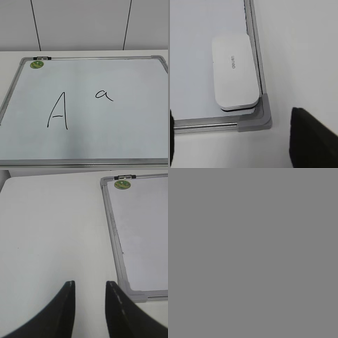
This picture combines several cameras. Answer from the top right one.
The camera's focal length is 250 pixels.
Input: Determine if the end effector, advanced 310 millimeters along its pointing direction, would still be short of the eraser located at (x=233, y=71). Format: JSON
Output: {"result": false}
